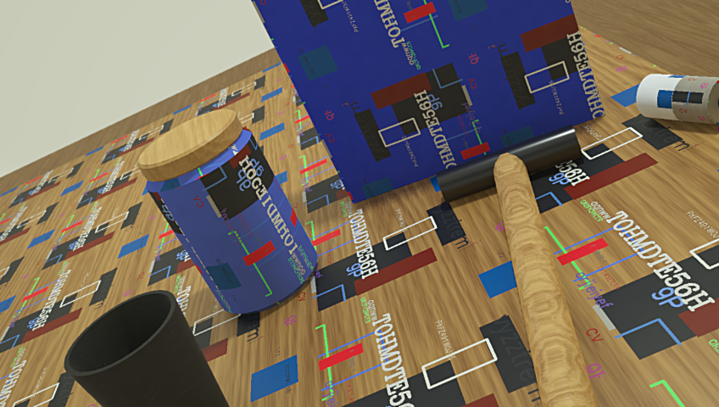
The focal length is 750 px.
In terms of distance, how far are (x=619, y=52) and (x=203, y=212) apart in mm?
428

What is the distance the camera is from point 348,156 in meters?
0.650

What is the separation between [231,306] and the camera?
1.899ft

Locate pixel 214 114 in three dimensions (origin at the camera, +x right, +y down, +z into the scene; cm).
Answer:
(-11.1, -6.9, 57.3)

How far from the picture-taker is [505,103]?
0.617 meters

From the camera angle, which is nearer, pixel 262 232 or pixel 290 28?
pixel 262 232

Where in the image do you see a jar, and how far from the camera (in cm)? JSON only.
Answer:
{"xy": [229, 212], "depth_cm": 53.7}

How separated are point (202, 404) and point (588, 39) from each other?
54.9 centimetres

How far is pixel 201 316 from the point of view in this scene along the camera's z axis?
61.5cm

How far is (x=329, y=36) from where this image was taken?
60.0 centimetres

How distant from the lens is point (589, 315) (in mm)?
422

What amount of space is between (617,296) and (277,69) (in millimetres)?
890

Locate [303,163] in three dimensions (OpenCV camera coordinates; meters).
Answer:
(-0.060, -0.044, 0.814)

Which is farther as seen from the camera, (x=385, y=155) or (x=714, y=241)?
(x=385, y=155)

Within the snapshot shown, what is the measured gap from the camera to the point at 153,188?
54.0cm

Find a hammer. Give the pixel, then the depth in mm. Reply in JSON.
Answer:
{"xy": [532, 257], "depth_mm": 447}

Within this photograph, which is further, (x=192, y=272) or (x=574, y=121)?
(x=192, y=272)

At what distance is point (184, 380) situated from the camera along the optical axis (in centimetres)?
42.6

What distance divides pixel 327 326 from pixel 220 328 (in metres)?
0.106
